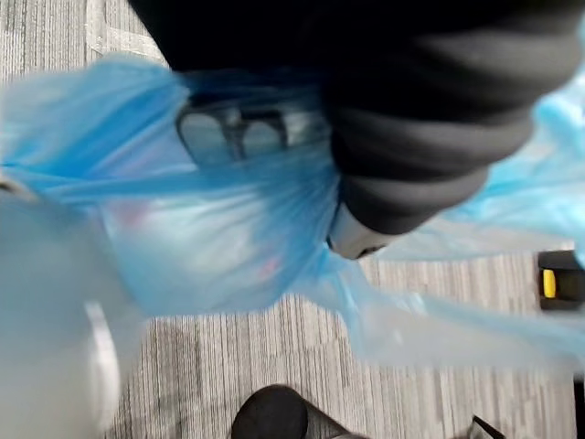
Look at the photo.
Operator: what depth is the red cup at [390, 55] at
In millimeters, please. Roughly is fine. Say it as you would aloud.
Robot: Not in this picture.
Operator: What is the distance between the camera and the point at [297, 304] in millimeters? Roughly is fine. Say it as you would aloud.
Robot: Six hundred ninety-five millimetres.
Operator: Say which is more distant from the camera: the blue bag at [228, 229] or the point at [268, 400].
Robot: The point at [268, 400].
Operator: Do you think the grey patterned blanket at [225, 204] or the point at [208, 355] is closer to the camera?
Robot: Not in this picture.
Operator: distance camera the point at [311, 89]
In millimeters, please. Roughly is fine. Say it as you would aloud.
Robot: Seventy-four millimetres.
